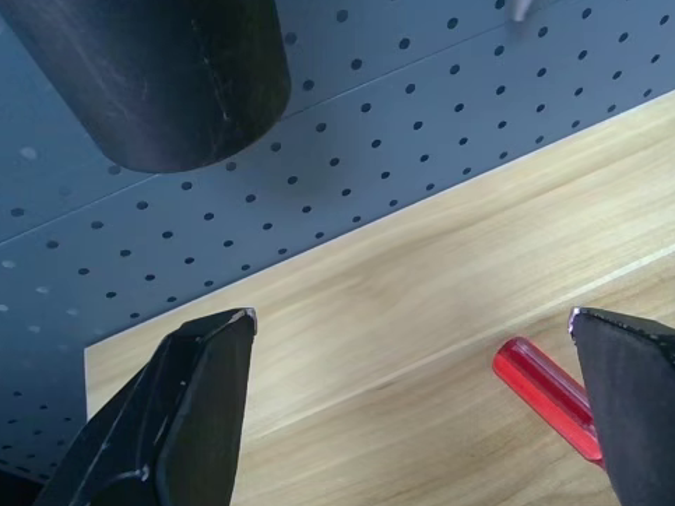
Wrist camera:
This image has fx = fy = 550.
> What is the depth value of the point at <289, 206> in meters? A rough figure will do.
Roughly 0.31 metres from the viewpoint.
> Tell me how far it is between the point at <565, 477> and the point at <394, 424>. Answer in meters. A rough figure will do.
Best guess: 0.08 metres.
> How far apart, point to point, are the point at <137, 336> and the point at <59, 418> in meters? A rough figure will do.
Roughly 0.12 metres in a straight line.
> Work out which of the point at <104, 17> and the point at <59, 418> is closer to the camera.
The point at <104, 17>, I think.
